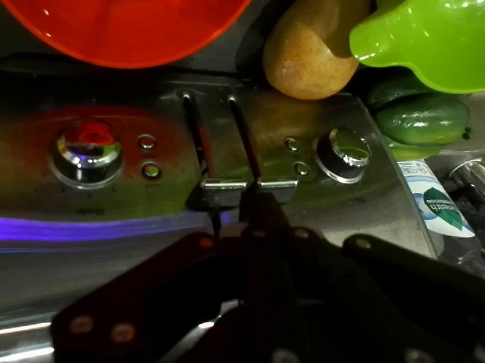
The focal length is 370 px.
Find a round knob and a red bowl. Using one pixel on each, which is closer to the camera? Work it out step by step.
Round knob: at (342, 151), depth ≈ 23.6 cm
Red bowl: at (116, 31), depth ≈ 21.4 cm
Compare the depths: 21.4 < 23.6
Closer to the camera: red bowl
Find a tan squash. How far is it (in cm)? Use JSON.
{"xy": [308, 61], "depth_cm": 23.3}
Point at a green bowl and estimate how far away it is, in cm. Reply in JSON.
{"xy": [447, 36], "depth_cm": 24.3}
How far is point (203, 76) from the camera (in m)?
0.261
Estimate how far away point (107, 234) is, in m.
0.181
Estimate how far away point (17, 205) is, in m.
0.176
